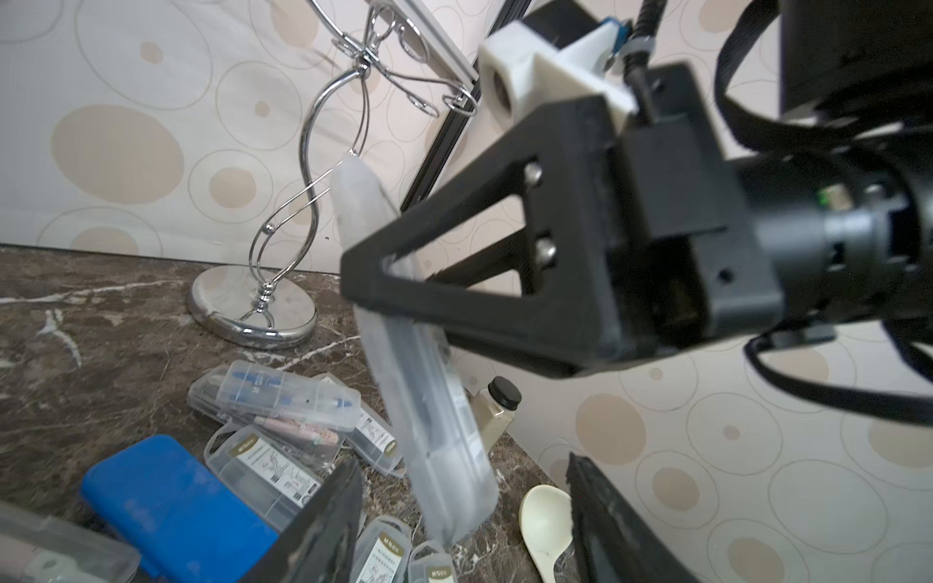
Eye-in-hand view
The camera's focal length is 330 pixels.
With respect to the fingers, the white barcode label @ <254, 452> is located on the left.
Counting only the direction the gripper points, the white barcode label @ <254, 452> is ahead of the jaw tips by 12.0 centimeters.
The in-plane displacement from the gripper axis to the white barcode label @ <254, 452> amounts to 17.0 centimeters left and 14.3 centimeters down.
